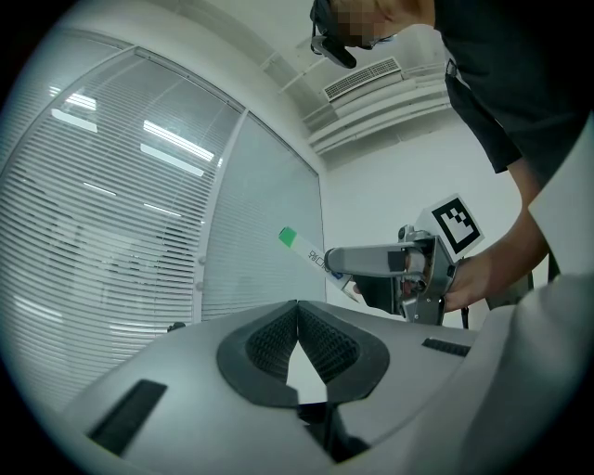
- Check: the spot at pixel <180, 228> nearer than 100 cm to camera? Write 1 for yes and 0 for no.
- 1
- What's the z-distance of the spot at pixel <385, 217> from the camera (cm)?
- 131.5 cm
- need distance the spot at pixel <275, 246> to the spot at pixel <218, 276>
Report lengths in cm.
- 42.3 cm
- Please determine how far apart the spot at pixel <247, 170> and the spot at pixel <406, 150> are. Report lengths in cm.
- 190.1 cm
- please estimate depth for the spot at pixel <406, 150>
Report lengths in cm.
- 133.6 cm
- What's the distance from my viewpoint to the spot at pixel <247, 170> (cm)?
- 86.4 cm
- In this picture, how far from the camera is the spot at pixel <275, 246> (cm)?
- 93.8 cm
